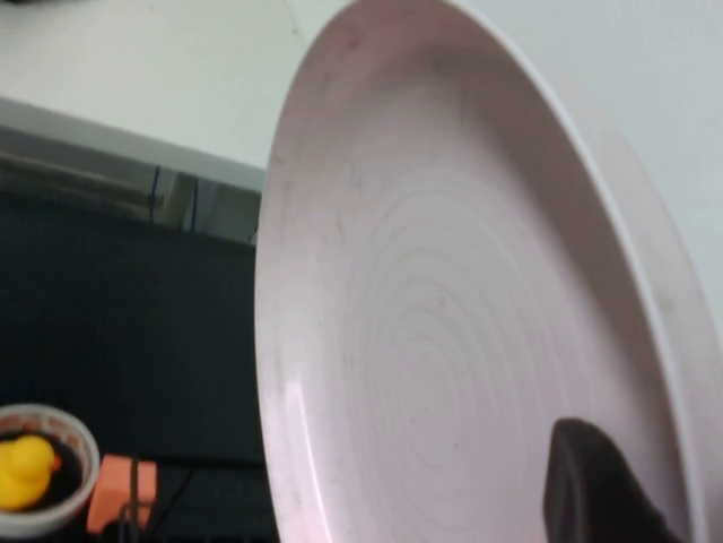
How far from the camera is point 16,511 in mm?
445

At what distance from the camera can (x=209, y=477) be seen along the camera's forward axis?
1.731 ft

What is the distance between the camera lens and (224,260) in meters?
0.727

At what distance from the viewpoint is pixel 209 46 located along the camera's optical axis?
0.962 meters

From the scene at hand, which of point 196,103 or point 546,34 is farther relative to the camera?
point 196,103

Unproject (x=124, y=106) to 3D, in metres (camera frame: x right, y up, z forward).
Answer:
(-0.261, 0.199, 0.768)

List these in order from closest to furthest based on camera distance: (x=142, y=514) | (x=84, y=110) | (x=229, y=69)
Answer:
(x=142, y=514)
(x=84, y=110)
(x=229, y=69)

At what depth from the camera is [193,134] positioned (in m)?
0.795

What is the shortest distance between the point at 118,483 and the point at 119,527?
0.028 m

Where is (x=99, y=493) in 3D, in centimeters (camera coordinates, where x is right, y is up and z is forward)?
(-17.2, -13.8, 45.9)

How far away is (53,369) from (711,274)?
47.6cm

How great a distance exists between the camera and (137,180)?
166.2cm

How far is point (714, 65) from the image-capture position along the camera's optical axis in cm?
44.8

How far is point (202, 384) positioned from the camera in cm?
59.9

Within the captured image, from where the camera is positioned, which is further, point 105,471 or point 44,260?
point 44,260

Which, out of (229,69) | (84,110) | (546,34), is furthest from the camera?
(229,69)

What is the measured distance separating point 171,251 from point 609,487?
65.2 centimetres

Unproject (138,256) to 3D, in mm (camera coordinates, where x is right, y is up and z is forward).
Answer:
(-217, 29, 676)

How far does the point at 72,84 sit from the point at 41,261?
0.242 meters

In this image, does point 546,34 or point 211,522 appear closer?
point 211,522

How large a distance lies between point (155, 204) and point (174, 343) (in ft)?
3.483

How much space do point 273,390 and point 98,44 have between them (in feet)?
2.310

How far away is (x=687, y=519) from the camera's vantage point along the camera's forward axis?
10.7cm
